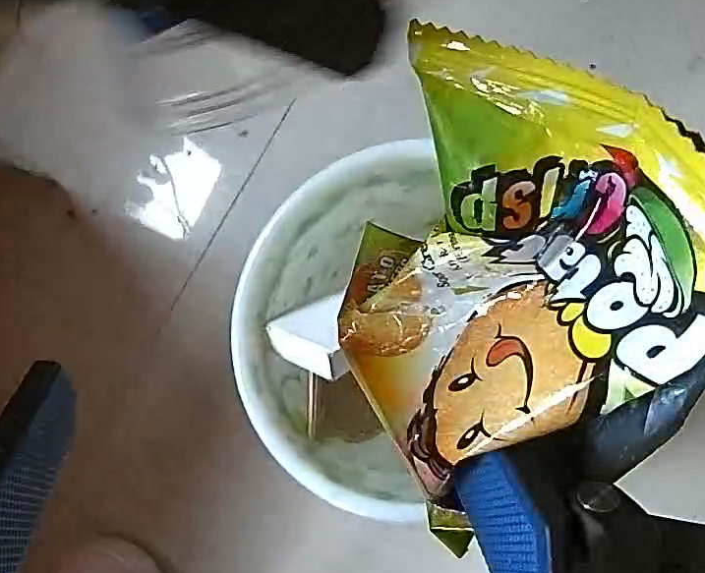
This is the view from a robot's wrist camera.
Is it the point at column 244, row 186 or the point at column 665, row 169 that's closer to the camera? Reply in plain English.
Measured from the camera, the closer of the point at column 244, row 186 and the point at column 665, row 169 is the point at column 665, row 169.
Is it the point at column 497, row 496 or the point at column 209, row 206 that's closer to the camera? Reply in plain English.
Measured from the camera, the closer of the point at column 497, row 496 and the point at column 209, row 206 is the point at column 497, row 496.
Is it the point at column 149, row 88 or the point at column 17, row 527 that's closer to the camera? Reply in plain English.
Measured from the camera, the closer of the point at column 149, row 88 and the point at column 17, row 527 is the point at column 17, row 527.
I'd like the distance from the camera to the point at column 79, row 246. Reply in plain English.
Along the camera's viewing axis, the point at column 79, row 246 is 520 millimeters out.
